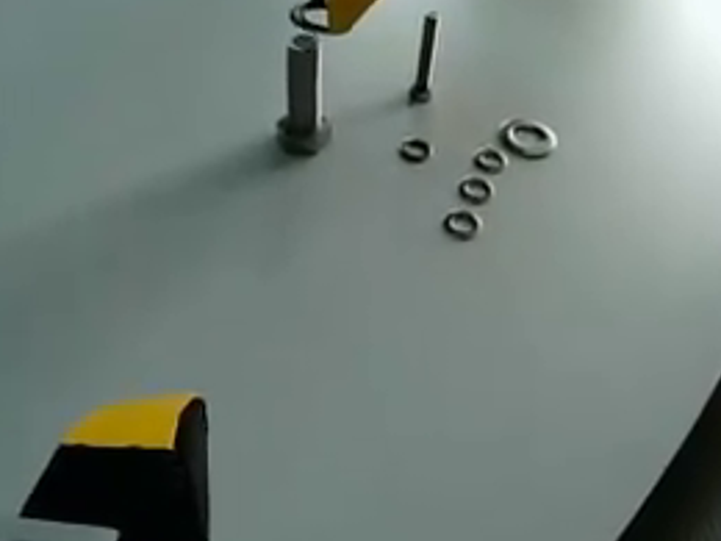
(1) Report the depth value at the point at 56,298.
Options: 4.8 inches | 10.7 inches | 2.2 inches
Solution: 10.7 inches
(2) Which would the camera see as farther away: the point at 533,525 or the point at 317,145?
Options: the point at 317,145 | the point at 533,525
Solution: the point at 317,145
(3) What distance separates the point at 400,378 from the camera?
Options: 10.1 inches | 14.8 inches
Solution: 10.1 inches
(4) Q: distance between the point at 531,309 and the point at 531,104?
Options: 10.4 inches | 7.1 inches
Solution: 7.1 inches
